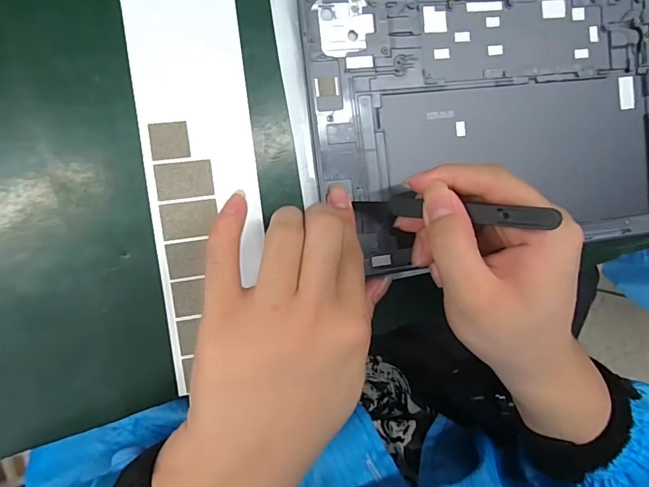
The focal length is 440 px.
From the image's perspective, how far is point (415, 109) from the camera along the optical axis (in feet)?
0.822

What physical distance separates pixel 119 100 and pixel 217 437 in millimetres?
173

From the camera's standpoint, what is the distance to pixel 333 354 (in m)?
0.198

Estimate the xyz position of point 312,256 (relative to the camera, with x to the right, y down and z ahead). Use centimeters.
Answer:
(-0.5, 0.5, 20.0)

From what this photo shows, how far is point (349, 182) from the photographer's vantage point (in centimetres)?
25.3

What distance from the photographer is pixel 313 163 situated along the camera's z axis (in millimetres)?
247

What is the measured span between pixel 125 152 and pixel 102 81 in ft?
0.123

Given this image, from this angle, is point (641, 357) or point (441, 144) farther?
point (641, 357)

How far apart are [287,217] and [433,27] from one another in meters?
0.144

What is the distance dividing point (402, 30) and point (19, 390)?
288mm

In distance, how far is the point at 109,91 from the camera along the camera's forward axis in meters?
0.230

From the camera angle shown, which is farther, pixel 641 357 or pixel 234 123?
pixel 641 357

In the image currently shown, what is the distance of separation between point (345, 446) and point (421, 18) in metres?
0.263

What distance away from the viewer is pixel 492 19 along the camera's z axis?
24.8 cm

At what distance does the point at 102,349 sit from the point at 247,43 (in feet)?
0.605

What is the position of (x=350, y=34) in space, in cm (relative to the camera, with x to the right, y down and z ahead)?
(1.5, -12.0, 24.0)

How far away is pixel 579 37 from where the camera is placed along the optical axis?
0.846 ft

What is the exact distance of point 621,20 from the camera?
25.6cm

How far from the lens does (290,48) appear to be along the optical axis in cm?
23.8

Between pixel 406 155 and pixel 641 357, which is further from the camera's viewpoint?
pixel 641 357

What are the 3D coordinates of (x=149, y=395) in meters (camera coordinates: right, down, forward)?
(-0.094, 0.082, 0.251)
